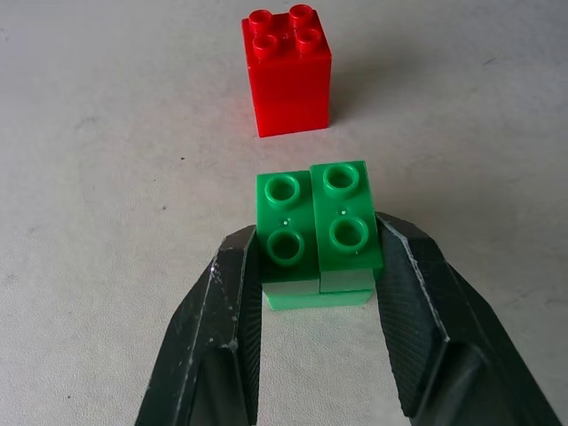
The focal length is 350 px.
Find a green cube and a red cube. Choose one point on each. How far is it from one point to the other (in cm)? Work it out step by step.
Green cube: pixel (350, 255), depth ≈ 9.1 cm
Red cube: pixel (288, 53), depth ≈ 12.8 cm
Offset across the image ≈ 7.1 cm
Depth offset = 12.8 - 9.1 = 3.7 cm
Straight-line distance = √(offset across the image² + depth offset²) = √(7.1² + 3.7²) = 8.0 cm
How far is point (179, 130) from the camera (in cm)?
16.2
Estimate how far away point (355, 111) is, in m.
0.159
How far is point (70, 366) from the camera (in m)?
0.115
